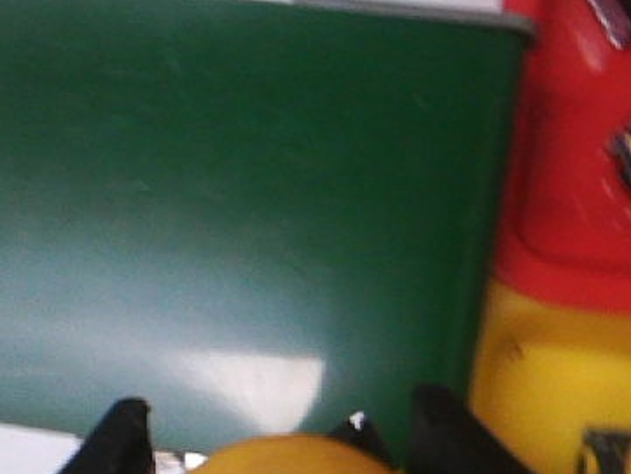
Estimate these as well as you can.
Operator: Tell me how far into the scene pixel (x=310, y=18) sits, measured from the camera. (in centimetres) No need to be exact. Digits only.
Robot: 27
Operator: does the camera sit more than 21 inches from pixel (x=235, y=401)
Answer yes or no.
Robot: no
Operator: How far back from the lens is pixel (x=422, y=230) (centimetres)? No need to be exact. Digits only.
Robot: 26
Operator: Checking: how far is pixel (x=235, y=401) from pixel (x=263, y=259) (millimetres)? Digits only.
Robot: 42
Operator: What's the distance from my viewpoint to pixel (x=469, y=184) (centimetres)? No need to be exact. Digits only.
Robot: 26
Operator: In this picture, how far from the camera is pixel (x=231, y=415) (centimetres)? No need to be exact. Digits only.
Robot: 25
